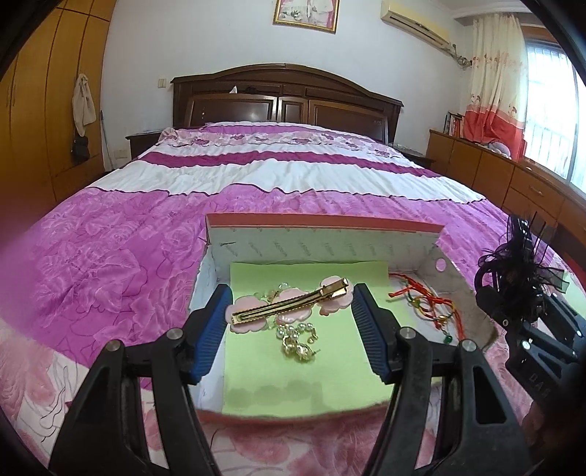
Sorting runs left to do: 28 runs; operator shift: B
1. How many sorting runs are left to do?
28 runs
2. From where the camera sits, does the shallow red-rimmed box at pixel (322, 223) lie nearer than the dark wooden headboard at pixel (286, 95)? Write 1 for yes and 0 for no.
1
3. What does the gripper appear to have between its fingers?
It appears to be holding a thin, gold-coloured piece that looks like jewelry.
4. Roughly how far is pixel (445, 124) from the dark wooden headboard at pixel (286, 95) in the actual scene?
1.8 m
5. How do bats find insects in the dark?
Many bats use echolocation, making high-pitched calls and listening for the echoes.
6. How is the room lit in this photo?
The room is brightly lit, with daylight coming in through the window on the right.
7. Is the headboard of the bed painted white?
No, it's dark brown wood.
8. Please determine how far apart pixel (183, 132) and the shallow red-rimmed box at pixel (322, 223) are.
1.3 m
